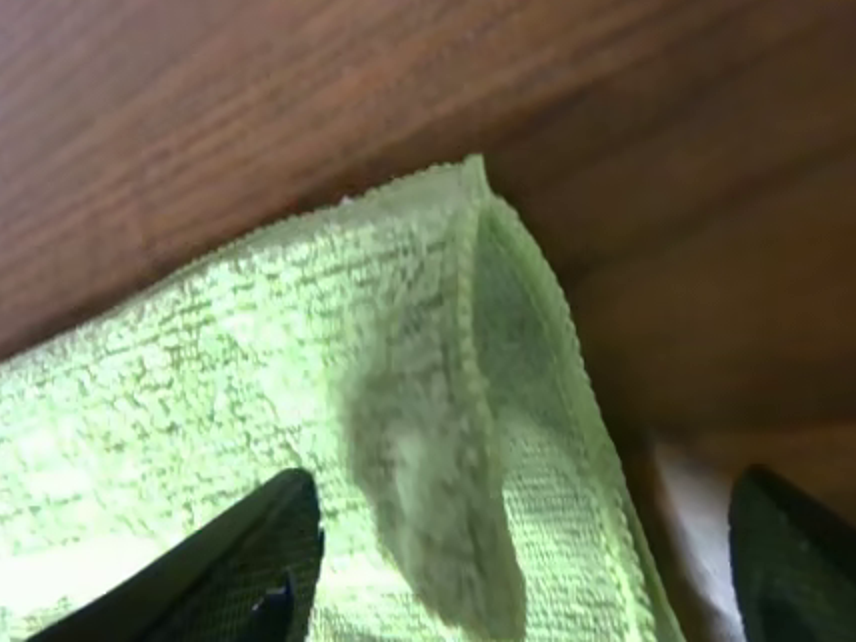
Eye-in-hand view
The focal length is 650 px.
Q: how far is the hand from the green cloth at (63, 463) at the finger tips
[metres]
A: 0.105 m
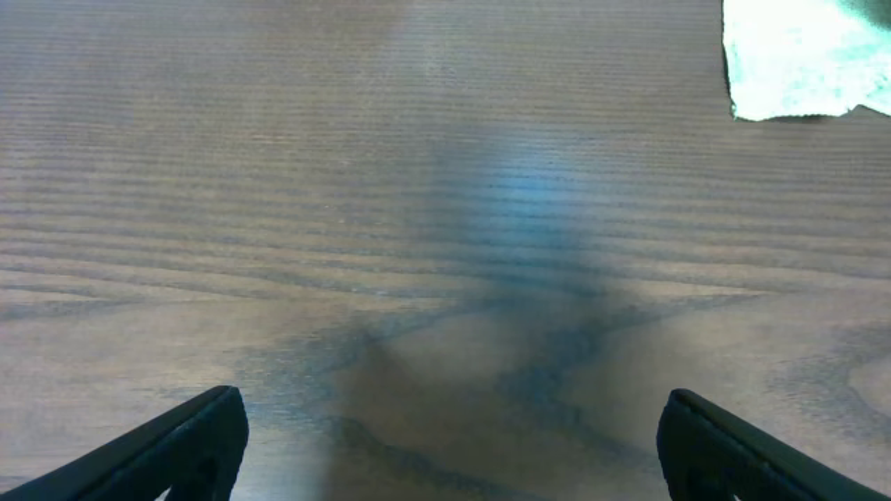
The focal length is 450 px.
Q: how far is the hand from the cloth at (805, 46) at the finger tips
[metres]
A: 0.286 m
